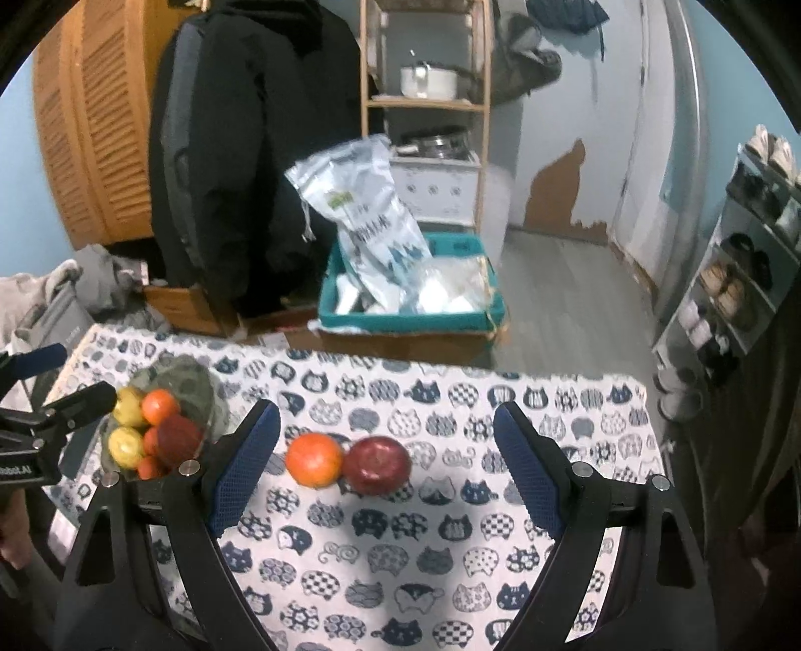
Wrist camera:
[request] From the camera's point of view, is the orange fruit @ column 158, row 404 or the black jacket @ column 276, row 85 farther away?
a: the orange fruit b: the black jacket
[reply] b
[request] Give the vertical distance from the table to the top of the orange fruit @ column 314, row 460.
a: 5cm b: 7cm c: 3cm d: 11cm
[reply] a
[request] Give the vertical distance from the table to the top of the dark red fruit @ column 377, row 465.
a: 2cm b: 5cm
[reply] b
